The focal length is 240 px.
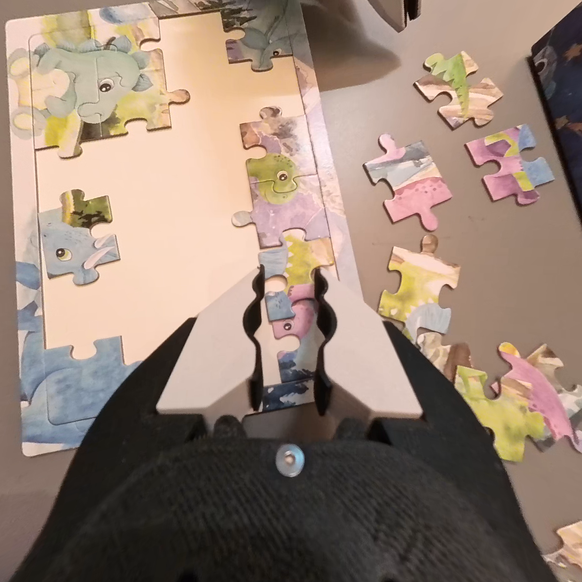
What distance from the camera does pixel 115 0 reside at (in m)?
0.18

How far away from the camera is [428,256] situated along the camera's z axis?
0.16m

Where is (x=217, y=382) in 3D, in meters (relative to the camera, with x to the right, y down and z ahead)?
(-0.021, 0.026, 0.069)

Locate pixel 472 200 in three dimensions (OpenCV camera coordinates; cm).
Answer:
(12.5, -6.2, 16.8)

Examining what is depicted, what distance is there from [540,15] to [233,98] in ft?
0.79

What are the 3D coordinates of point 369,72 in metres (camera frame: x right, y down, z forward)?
(0.057, -0.160, 0.178)

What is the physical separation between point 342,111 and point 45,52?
8.60 inches

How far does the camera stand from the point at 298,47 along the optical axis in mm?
180

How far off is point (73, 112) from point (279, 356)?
0.22 m

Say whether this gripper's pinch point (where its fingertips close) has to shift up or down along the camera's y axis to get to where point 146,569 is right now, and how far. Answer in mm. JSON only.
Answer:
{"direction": "down", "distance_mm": 57}

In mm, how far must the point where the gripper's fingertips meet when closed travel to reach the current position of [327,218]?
43

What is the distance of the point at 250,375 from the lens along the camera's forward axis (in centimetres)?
7.1

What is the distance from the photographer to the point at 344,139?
17.2 cm

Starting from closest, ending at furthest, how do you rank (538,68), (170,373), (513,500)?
(513,500), (170,373), (538,68)

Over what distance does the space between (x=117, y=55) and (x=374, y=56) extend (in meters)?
0.19

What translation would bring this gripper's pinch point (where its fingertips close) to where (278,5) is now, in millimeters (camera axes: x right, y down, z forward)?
(-10, -201, 32)

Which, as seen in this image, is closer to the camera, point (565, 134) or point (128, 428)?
point (128, 428)

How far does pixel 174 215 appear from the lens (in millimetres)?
162

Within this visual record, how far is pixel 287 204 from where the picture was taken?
164 millimetres

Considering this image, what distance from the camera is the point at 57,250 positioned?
158 mm

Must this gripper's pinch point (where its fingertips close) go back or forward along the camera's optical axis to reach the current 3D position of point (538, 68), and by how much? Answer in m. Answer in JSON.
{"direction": "forward", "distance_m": 0.022}

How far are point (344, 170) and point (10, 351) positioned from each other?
0.794ft

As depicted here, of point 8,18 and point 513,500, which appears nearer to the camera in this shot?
point 513,500

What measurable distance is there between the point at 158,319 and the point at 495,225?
0.23 metres

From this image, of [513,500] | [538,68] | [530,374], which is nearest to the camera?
[513,500]

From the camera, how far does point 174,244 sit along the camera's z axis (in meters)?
0.16

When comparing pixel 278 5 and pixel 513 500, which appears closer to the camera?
pixel 513 500
